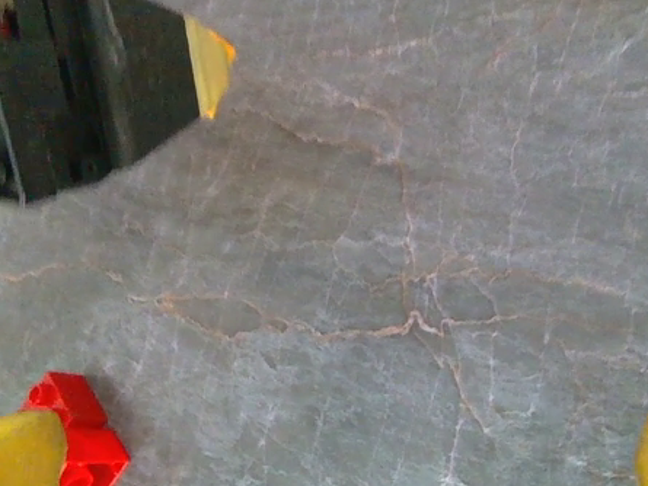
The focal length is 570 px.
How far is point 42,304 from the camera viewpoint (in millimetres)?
317

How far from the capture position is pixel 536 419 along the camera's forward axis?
0.562 ft

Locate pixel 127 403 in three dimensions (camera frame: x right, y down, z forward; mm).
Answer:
(-88, 72, 262)

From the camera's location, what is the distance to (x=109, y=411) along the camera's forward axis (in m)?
0.266

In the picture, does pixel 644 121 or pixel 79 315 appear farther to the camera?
pixel 79 315

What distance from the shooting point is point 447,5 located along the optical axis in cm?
23.5

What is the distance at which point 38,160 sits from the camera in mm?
155

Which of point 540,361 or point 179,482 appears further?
point 179,482

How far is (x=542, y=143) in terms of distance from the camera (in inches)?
7.70

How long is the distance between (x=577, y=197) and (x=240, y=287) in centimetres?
13.9

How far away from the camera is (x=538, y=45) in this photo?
0.680 feet

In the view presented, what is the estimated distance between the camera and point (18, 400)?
30.3 centimetres

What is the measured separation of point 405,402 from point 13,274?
0.259 m

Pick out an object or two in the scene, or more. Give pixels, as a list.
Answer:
- red brick (73,464)

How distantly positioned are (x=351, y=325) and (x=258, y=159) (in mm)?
95

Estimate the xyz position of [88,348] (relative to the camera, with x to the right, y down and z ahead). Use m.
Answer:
(-0.116, 0.052, 0.287)

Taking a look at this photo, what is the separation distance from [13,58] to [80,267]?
179mm

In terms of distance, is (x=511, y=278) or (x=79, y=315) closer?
(x=511, y=278)
